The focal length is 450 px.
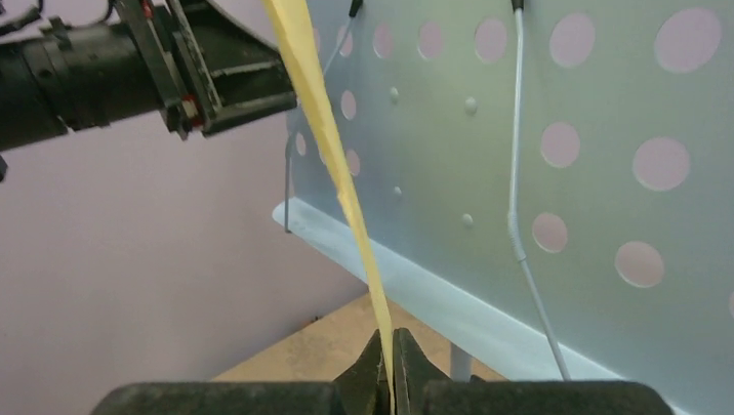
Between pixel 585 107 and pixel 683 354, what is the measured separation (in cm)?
10.8

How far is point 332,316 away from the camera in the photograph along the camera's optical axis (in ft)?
3.028

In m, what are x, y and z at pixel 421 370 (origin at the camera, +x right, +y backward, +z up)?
(0.012, -0.096, -0.036)

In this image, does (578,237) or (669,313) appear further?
(578,237)

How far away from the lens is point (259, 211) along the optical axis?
2.609ft

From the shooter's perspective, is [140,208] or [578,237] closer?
[578,237]

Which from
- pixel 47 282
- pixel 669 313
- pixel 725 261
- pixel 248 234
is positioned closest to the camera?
pixel 725 261

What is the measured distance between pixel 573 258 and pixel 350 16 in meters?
0.207

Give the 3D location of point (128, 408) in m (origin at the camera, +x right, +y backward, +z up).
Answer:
(-0.017, -0.033, -0.015)

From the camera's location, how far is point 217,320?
81.2 centimetres

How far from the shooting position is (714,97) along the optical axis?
0.141 metres

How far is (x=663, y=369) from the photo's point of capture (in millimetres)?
175

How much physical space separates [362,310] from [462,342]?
2.333ft

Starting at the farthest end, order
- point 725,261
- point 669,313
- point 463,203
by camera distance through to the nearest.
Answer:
1. point 463,203
2. point 669,313
3. point 725,261

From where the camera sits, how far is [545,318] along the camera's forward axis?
0.716ft

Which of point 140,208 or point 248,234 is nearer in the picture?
point 140,208

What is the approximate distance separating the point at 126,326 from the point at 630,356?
0.738 metres

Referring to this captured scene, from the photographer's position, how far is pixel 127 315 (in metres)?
0.716

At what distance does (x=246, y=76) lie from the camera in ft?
0.956

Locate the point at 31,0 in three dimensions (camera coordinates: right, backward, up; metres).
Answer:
(-0.375, -0.534, 0.231)

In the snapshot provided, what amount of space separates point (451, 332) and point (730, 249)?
138 mm

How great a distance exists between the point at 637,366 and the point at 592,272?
4.6 cm

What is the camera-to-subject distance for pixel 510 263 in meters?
0.234
